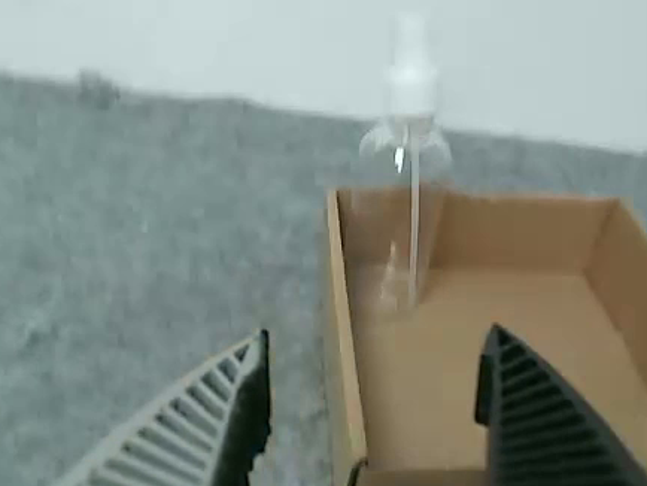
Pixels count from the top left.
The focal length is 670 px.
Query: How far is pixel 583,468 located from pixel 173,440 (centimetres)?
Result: They're about 5.6 cm apart.
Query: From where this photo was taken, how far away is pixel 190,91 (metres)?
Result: Its depth is about 0.574 m.
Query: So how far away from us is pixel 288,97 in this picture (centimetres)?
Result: About 56.2 cm.
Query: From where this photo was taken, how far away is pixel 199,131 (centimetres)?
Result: Its depth is about 49.5 cm.
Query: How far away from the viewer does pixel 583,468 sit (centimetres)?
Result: Depth: 8.6 cm.
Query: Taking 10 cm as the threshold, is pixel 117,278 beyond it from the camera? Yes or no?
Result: Yes
